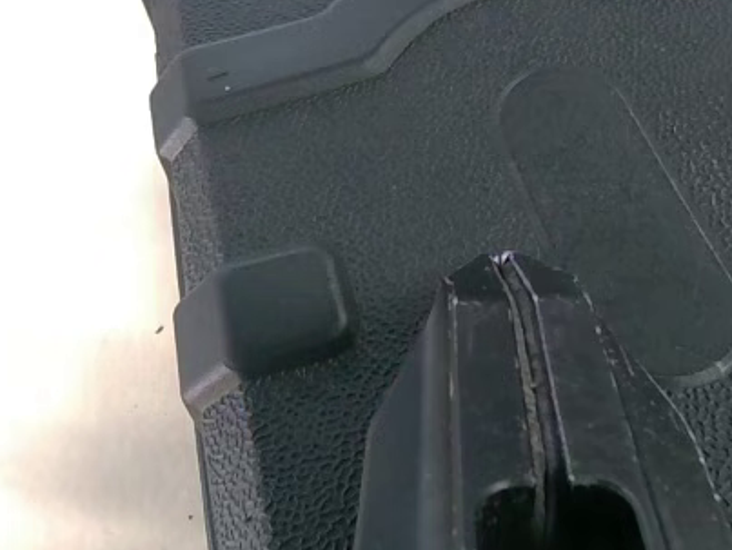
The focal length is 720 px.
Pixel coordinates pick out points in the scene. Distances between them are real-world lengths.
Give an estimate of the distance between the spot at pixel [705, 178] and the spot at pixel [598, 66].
approximately 2.8 centimetres
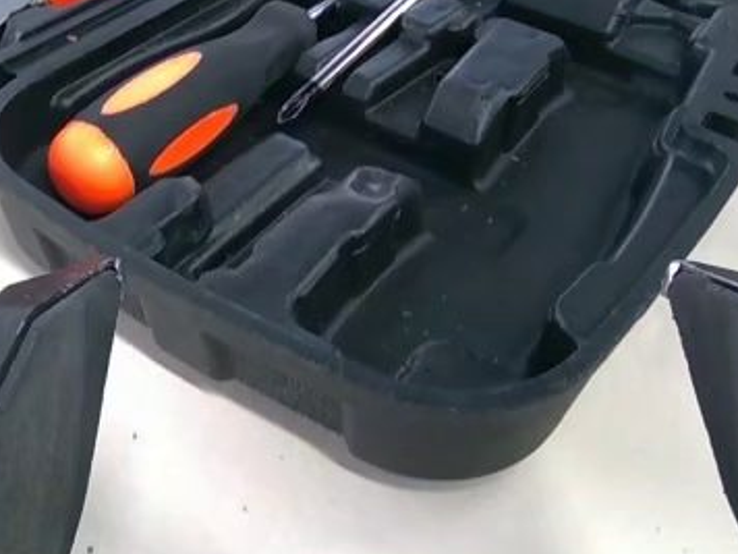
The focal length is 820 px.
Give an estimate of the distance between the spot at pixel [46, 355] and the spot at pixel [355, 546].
approximately 7.4 centimetres
